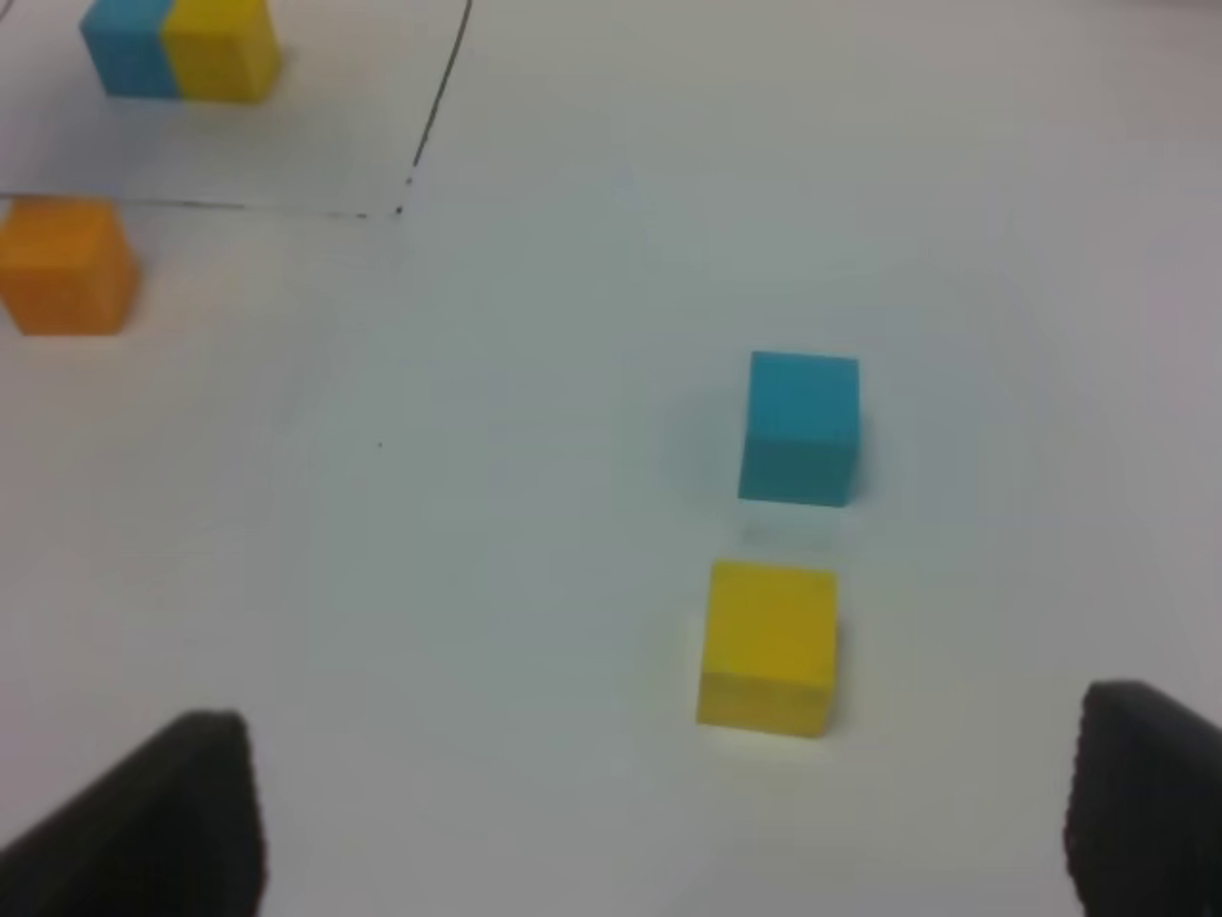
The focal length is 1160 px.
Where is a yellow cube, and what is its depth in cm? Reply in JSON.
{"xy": [770, 631], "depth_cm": 35.6}
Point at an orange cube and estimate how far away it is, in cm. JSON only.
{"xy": [69, 276], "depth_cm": 45.8}
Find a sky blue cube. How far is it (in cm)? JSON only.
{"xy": [121, 29], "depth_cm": 55.7}
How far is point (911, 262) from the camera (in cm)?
50.9
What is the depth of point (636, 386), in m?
0.46
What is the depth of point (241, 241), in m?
0.52
